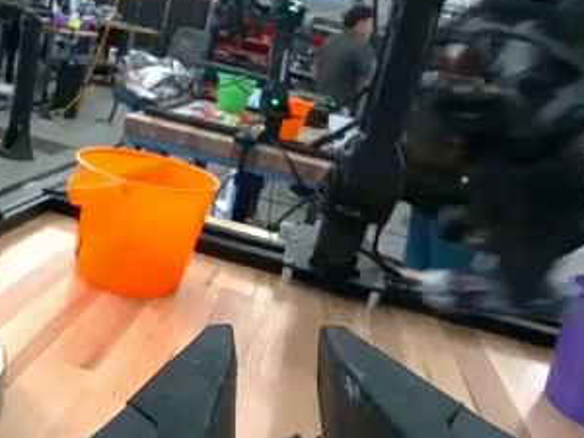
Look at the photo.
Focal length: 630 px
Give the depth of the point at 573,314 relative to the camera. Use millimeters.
The point at 573,314 sits about 625 mm away.

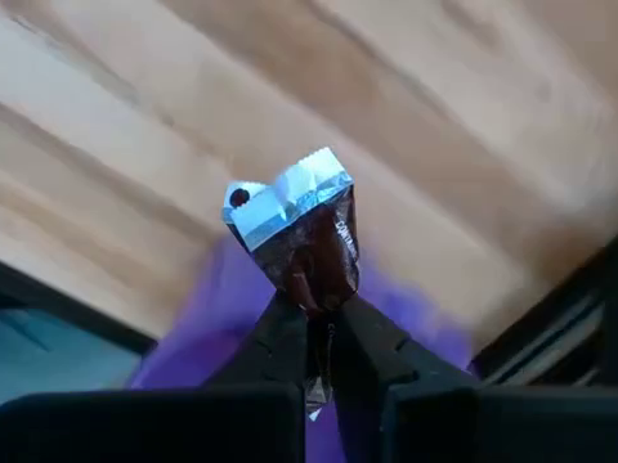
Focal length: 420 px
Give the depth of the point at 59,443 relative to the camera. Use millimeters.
The point at 59,443 sits about 35 mm away.

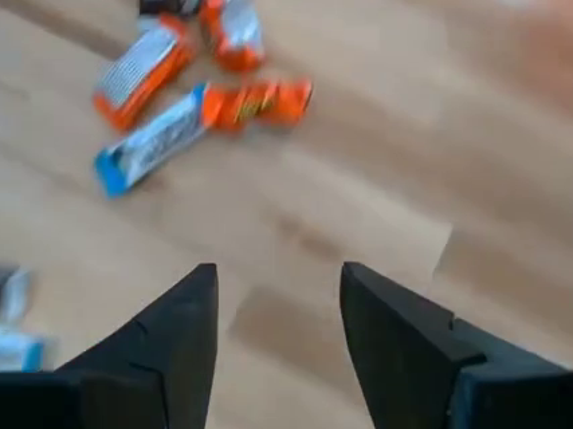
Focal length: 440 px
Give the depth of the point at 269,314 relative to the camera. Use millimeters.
The point at 269,314 sits about 289 mm away.

